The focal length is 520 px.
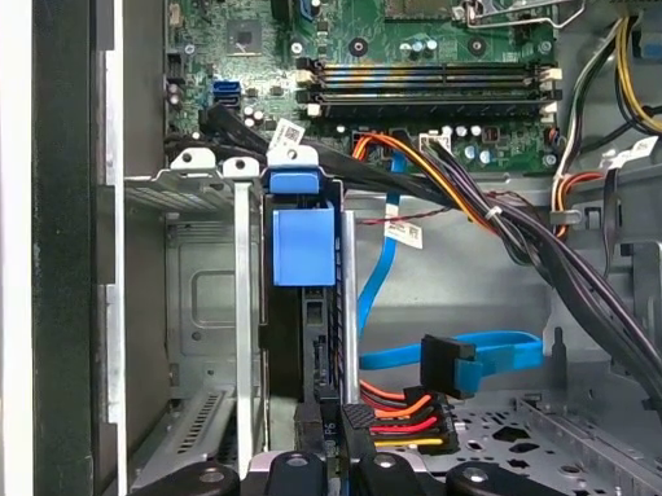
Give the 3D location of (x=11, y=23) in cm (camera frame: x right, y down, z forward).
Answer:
(-21.4, -15.0, 32.3)

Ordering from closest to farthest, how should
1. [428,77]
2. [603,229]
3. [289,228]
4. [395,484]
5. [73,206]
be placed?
[395,484] < [73,206] < [289,228] < [603,229] < [428,77]

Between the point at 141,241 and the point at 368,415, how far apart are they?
0.542 ft

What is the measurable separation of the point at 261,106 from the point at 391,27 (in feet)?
0.32

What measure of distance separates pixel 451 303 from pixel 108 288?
237 millimetres

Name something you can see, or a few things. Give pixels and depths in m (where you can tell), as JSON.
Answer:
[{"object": "blue data cable", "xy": [473, 364]}, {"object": "disk", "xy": [302, 238], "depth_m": 0.176}]

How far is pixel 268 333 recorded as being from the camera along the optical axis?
0.18 m

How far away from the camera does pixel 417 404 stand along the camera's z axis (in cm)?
18.5

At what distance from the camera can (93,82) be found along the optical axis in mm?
158

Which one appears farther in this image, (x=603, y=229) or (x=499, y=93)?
(x=499, y=93)

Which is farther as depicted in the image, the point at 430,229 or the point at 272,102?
the point at 430,229

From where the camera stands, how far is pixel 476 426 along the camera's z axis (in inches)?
12.07

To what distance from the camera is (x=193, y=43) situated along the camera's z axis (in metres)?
0.31

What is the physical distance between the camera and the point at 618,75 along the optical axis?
1.022ft

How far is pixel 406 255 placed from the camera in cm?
34.2

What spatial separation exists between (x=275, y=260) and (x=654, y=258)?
22.2 cm

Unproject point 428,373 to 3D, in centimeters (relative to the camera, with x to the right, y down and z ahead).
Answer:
(3.8, 5.0, 20.7)

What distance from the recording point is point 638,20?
0.32 meters
